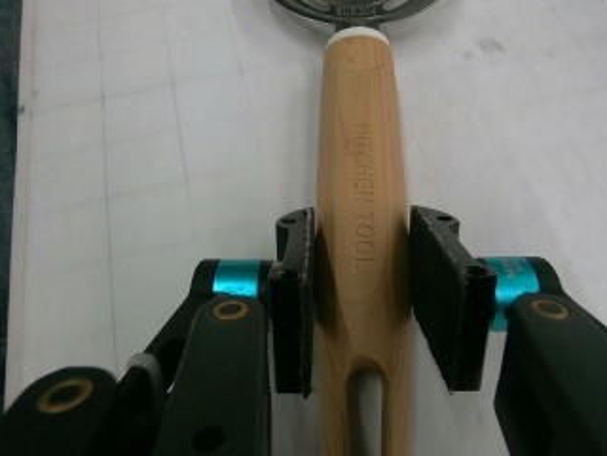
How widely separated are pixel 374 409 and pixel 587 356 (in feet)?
0.13

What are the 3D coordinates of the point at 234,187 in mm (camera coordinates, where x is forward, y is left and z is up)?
(124, 20, 12)

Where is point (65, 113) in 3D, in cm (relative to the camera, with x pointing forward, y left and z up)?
(13.8, 7.8, 3.8)

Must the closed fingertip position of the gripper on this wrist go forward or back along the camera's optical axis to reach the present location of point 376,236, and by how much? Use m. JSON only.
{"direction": "back", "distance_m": 0.024}

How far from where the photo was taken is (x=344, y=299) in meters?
0.08

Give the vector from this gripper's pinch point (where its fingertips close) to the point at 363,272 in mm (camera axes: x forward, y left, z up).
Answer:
(-27, 1, -3)

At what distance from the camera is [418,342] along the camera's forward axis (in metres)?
0.09

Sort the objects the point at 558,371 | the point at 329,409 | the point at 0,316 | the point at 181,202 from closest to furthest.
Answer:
1. the point at 558,371
2. the point at 329,409
3. the point at 181,202
4. the point at 0,316

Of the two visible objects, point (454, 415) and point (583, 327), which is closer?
point (583, 327)

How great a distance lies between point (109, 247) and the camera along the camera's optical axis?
0.385 ft

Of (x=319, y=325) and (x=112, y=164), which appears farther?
(x=112, y=164)

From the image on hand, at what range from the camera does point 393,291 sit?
0.277 ft

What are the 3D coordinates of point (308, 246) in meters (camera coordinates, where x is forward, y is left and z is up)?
(0.080, -0.001, -0.003)

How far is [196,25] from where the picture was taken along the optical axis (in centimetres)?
15.3

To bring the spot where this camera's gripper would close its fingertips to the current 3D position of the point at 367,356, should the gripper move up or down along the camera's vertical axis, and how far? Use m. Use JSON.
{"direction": "down", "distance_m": 0.018}

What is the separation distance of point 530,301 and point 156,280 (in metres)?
0.09

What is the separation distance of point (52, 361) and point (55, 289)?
0.02 m

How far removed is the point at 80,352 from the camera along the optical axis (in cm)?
10.6

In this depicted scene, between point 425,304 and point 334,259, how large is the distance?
0.068ft

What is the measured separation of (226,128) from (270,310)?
0.08 m

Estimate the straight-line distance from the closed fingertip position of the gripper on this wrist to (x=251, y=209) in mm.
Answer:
32

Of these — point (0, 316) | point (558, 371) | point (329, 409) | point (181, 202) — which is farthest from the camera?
point (0, 316)

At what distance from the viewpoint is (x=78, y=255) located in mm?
117

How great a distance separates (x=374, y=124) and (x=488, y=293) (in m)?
0.05

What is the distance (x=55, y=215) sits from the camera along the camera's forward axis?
0.400ft

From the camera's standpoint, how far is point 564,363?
5.3 centimetres

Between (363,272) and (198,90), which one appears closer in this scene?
(363,272)
